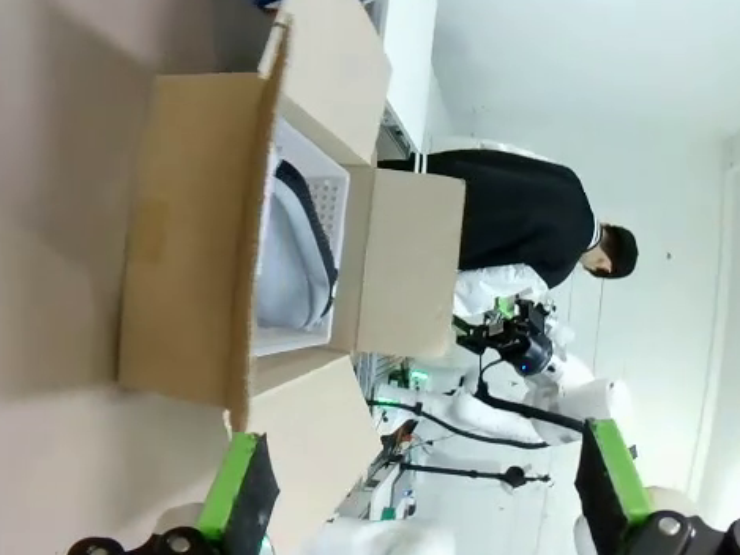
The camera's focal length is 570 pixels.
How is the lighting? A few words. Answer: Bright, with washed-out whites
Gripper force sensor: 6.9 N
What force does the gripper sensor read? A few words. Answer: 6.9 N
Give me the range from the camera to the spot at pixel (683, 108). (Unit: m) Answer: 2.91m
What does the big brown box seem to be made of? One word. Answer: Cardboard
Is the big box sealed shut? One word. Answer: No
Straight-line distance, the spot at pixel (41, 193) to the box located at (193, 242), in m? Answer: 0.12m
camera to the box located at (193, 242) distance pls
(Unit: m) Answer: 0.42m
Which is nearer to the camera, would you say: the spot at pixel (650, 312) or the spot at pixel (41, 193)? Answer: the spot at pixel (41, 193)
